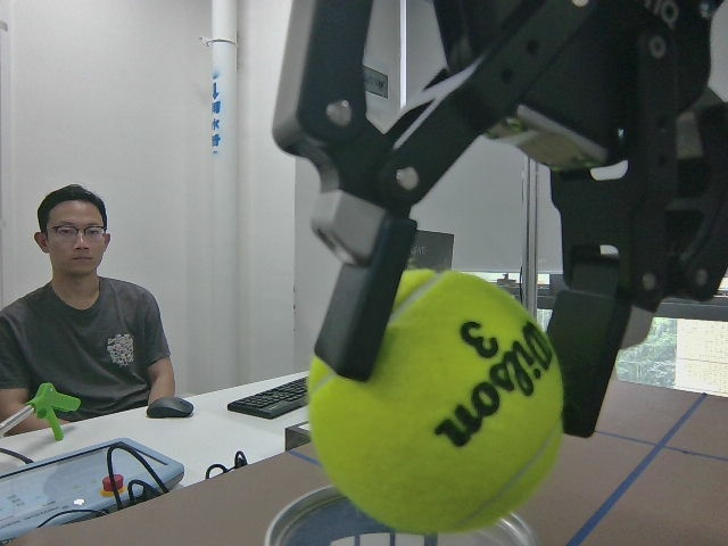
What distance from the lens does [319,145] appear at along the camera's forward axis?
0.355 ft

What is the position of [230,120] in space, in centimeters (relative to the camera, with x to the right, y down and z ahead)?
(-62.8, -73.1, 248.3)

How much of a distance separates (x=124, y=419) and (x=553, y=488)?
3.169 feet

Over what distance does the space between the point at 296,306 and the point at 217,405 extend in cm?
107.1

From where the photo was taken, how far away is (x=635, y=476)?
0.691 meters

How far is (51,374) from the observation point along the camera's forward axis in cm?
149.5

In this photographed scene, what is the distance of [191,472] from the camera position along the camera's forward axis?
0.920m

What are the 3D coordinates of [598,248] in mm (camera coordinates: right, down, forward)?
(70, -8, 158)

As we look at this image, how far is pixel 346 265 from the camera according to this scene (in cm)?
12.4

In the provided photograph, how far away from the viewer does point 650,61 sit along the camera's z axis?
0.133 meters

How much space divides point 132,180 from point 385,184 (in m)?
2.594

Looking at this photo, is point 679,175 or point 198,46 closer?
point 679,175

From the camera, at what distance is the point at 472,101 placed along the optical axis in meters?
0.116

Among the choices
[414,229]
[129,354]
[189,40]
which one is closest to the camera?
[414,229]

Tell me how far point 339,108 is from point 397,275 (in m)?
0.038

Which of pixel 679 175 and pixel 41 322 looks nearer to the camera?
pixel 679 175

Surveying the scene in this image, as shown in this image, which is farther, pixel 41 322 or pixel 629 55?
pixel 41 322

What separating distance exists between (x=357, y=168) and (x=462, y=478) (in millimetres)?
72

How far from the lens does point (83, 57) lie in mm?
2272

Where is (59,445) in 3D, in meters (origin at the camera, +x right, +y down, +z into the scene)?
(-0.602, 0.337, 1.042)

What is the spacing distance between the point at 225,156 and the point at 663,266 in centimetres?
251.5

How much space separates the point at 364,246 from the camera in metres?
0.115

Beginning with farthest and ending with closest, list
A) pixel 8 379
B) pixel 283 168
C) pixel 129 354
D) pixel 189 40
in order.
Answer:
pixel 189 40
pixel 283 168
pixel 129 354
pixel 8 379
